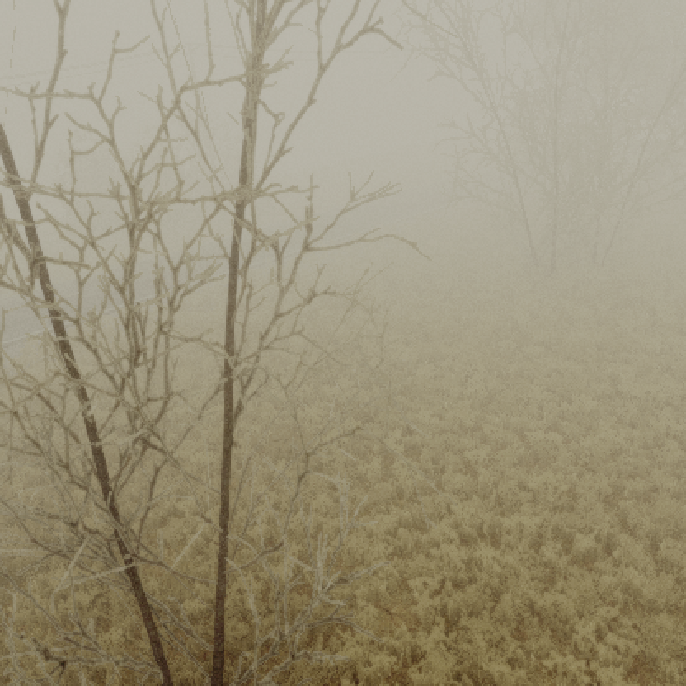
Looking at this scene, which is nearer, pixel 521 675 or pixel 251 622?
pixel 521 675

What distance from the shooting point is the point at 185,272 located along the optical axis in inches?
1003

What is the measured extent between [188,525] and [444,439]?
5363mm

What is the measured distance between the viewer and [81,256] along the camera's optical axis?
416cm

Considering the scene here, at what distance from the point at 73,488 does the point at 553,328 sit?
13.5m

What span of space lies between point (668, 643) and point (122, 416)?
1127 cm

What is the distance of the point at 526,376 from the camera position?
13946mm

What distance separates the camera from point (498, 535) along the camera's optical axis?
9312 mm

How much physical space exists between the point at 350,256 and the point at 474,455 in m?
14.5

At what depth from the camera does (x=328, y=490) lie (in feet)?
34.7

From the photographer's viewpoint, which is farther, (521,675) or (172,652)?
(172,652)

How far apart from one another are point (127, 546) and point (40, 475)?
25.9 feet

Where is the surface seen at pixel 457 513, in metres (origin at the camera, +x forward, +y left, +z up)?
(9.42, -1.91, -2.90)

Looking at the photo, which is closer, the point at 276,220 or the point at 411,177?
the point at 276,220

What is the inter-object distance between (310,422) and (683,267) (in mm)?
15054

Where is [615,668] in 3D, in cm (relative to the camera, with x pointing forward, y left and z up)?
(691, -324, -390)

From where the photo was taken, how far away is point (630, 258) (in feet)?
67.8

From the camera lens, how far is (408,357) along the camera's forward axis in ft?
49.0

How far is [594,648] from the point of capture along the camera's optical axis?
25.1 ft

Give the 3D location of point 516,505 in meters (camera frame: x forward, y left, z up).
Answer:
(9.86, -3.03, -2.85)

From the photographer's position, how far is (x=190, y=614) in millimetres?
8211

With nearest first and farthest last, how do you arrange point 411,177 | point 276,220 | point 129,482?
point 129,482 → point 276,220 → point 411,177

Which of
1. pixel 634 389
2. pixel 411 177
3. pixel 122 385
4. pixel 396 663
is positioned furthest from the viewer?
pixel 411 177
